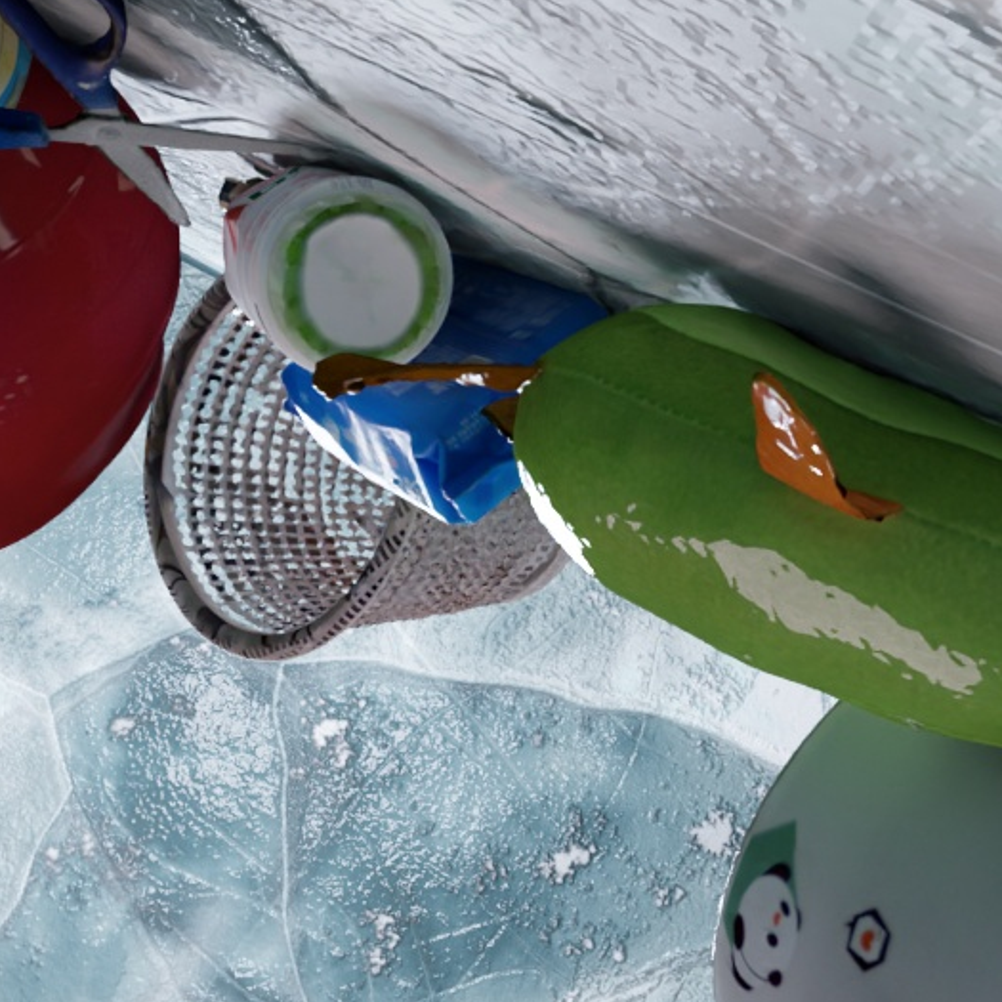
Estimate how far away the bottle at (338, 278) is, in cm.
66.1
